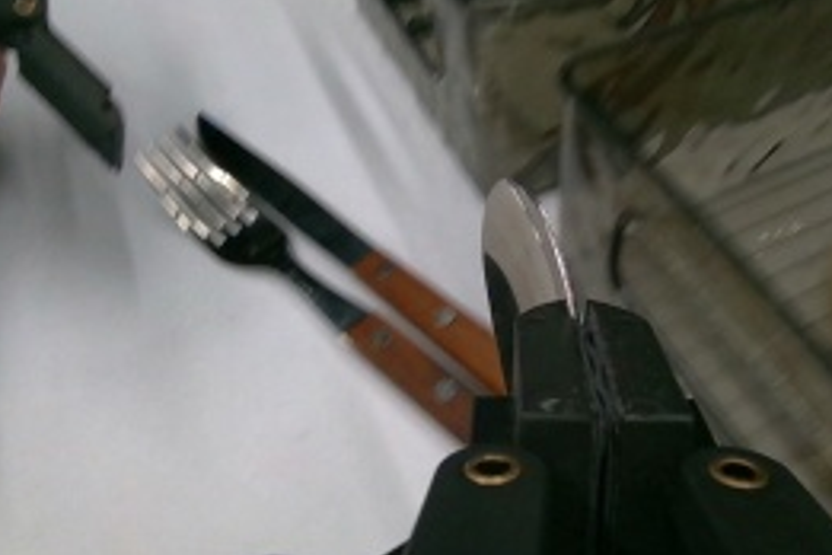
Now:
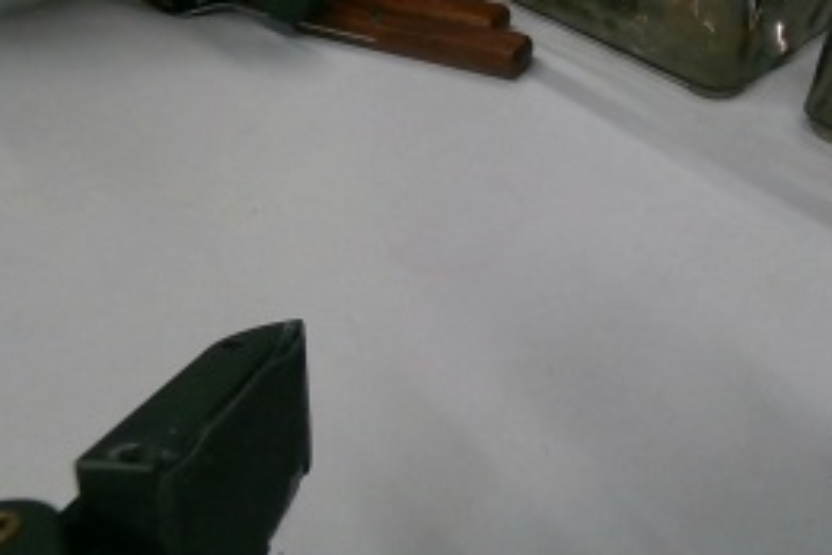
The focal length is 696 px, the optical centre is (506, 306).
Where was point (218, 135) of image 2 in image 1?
[211, 548]
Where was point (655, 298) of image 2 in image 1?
out of view
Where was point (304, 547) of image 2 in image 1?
out of view
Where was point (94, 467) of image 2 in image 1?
on the gripper
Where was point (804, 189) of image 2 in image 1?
out of view
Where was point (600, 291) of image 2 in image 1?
out of view
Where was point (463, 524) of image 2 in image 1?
out of view
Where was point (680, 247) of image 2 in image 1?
out of view
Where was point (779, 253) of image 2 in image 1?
out of view
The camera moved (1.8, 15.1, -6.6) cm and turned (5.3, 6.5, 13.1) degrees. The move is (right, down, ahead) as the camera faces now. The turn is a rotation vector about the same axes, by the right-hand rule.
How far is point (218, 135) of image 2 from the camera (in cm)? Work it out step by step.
In image 1: (211, 548)
Lens distortion: small
Without the rotation = (211, 548) rotated by (-5.3, -6.5, -13.1) degrees = (176, 715)
Shift in y = 715 - 135 = 580 px
Pixels from centre = 715 - 306 = 409 px
Depth = (focal length × move down - pixels from centre × move ahead) / shift = (696 × 15.1 - 409 × (-6.6)) / 580 = (10509.6 - (-2699.4)) / 580 = 13209 / 580 = 22.8 cm
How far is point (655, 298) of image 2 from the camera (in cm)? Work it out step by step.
In image 1: out of view, so can't triangulate
Depth ≈ 16.9 cm
